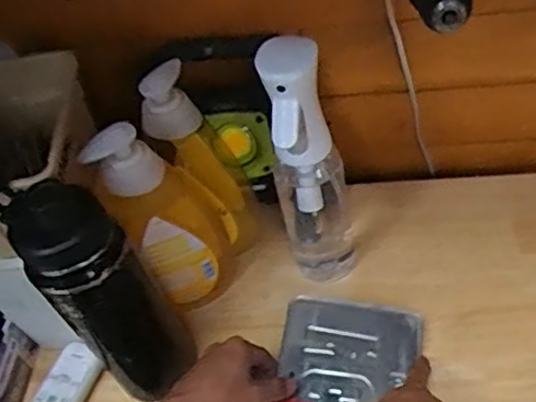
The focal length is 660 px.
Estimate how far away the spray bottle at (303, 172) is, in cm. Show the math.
Opposite edges: (284, 35), (327, 280)
Actual size: about 23.8 cm
Apparent size = sqrt((327 - 284)^2 + (280 - 35)^2) = 249 px
Distance from the camera = focal length * actual size / apparent size = 660 * 23.8 / 249 = 63.1 cm
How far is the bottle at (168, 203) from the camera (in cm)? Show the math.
Opposite edges: (105, 127), (222, 290)
Actual size: about 18.9 cm
Apparent size = sqrt((222 - 105)^2 + (290 - 127)^2) = 201 px
Distance from the camera = focal length * actual size / apparent size = 660 * 18.9 / 201 = 62.1 cm
